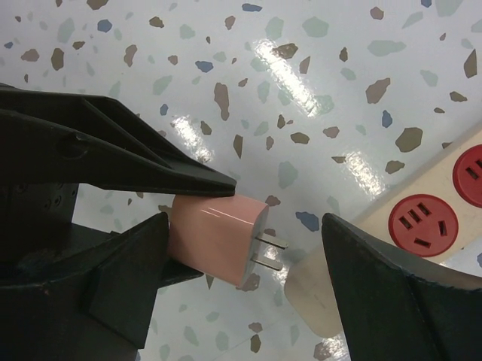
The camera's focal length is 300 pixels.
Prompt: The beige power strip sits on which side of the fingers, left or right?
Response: right

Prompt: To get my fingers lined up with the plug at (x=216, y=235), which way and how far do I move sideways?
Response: left 0.013 metres

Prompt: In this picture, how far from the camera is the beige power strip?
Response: about 0.189 metres

